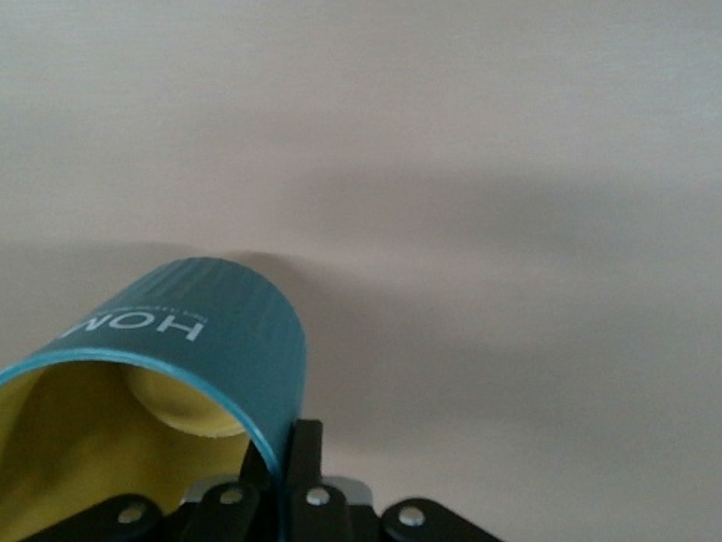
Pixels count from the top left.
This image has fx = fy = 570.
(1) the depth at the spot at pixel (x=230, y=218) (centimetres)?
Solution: 24.2
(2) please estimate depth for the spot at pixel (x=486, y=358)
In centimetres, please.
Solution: 26.9
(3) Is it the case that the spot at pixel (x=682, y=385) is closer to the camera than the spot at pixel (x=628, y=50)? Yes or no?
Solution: No
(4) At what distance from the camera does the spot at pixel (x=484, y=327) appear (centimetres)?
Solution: 26.5
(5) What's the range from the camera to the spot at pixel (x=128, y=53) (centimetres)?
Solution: 21.9
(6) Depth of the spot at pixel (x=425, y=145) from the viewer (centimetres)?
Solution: 23.9
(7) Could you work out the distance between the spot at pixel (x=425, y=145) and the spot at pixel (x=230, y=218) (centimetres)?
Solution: 8.8
